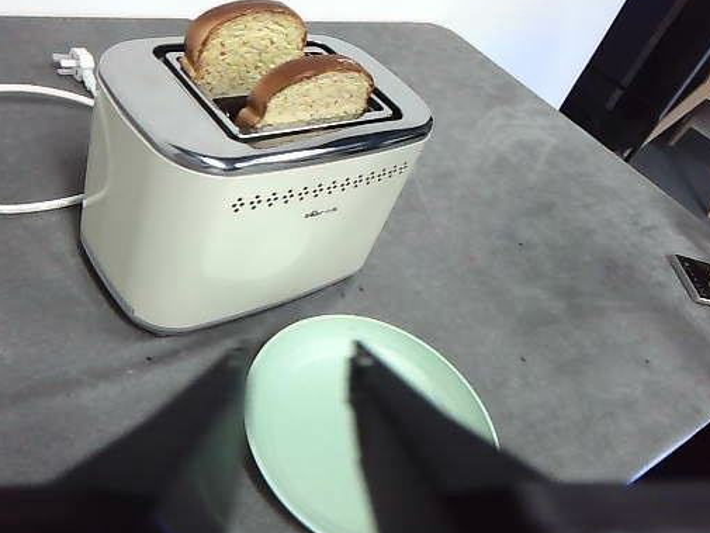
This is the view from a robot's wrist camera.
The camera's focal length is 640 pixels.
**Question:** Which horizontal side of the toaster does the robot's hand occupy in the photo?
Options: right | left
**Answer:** right

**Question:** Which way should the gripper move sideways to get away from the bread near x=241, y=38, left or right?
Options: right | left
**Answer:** right

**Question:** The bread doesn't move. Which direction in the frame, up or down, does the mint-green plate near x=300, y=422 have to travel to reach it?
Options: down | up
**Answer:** up

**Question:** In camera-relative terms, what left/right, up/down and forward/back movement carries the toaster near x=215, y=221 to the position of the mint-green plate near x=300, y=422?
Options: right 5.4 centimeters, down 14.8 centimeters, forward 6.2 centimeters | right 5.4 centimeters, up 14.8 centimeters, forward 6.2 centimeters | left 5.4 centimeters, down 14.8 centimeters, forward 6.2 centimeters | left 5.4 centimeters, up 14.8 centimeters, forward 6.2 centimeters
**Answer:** right 5.4 centimeters, down 14.8 centimeters, forward 6.2 centimeters

